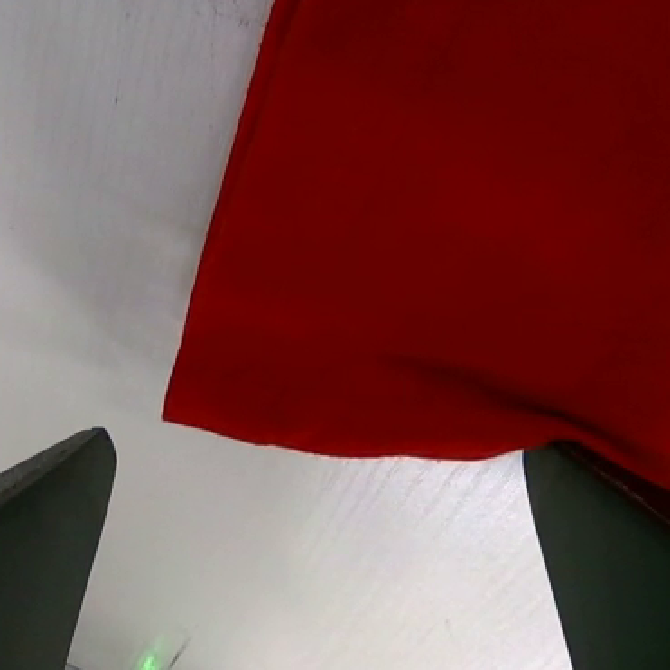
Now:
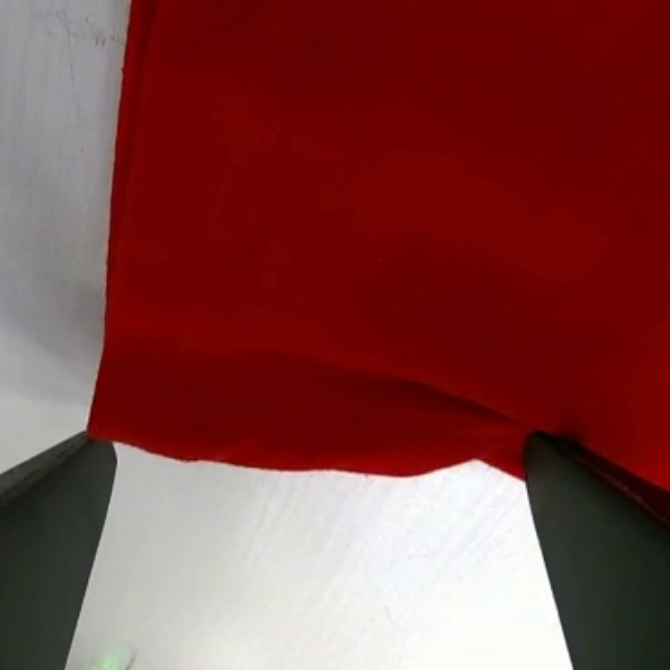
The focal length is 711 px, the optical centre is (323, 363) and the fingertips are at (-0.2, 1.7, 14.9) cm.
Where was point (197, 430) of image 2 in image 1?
[265, 413]
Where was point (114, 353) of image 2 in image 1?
[197, 330]
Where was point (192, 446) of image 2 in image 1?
[258, 429]
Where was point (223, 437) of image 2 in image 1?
[288, 421]
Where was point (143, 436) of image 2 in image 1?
[213, 416]
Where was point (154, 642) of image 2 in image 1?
[206, 629]
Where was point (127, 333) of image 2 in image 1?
[212, 310]
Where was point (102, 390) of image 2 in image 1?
[180, 368]
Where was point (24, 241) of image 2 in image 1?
[135, 211]
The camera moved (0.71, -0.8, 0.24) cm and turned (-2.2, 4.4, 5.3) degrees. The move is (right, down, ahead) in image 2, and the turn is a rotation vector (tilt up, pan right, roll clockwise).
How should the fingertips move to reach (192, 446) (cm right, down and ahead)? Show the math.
In image 1: (258, 429)
Lens distortion: small
With the camera's turn undone = (258, 429) rotated by (2.2, -4.4, -5.3) degrees = (208, 410)
Shift in y = 410 - 446 = -36 px
Pixels from centre = 410 - 363 = 47 px
Depth = (focal length * move down - pixels from centre * move ahead) / shift = (711 * (-0.8) - 47 * 0.24) / (-36) = (-568.8 - 11.28) / (-36) = -580.08 / (-36) = 16.1 cm
Right of the camera = (x - centre x) * depth / focal length = (192 - 323) * 16.1 / 711 = -3.0 cm
Down from the camera = (y - centre y) * depth / focal length = (446 - 363) * 16.1 / 711 = 1.9 cm
Offset = (right, down, depth) - fingertips = (-3.0, 1.9, 16.1) - (-0.2, 1.7, 14.9) = (-2.8, 0.2, 1.2) cm
Between the fingers? maybe
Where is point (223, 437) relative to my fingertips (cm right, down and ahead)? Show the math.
In image 1: (288, 421)
Lens distortion: small
With the camera's turn undone = (288, 421) rotated by (2.2, -4.4, -5.3) degrees = (237, 399)
Shift in y = 399 - 437 = -38 px
Pixels from centre = 399 - 363 = 36 px
Depth = (focal length * move down - pixels from centre * move ahead) / shift = (711 * (-0.8) - 36 * 0.24) / (-38) = (-568.8 - 8.64) / (-38) = -577.44 / (-38) = 15.2 cm
Right of the camera = (x - centre x) * depth / focal length = (223 - 323) * 15.2 / 711 = -2.1 cm
Down from the camera = (y - centre y) * depth / focal length = (437 - 363) * 15.2 / 711 = 1.6 cm
Offset = (right, down, depth) - fingertips = (-2.1, 1.6, 15.2) - (-0.2, 1.7, 14.9) = (-1.9, -0.1, 0.3) cm
Between the fingers? yes
